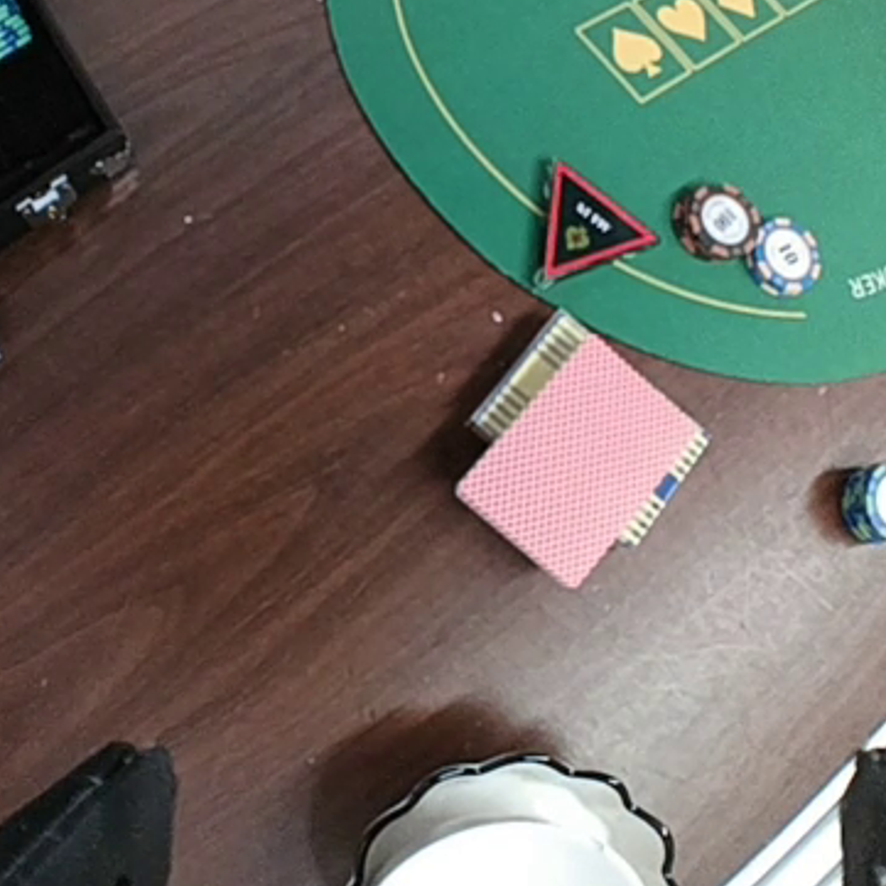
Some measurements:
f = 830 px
left/right + up/down from the gripper axis to the white bowl at (509, 882)
In meters, please. Roughly is fine. Positive means right and up.
=> [0.00, -0.18]
Does the hand's line of travel pass the red-black triangle marker at a distance of 0.02 meters or less? Reply YES or NO.
=> NO
Measured only along the gripper's pointing direction, how far away from the fingertips is the white bowl at (509, 882), in meters? Roughly is fine.
=> 0.10
Along the direction of approach, how far does the red-black triangle marker lie ahead of the tips, in meters? Roughly is fine.
=> 0.32
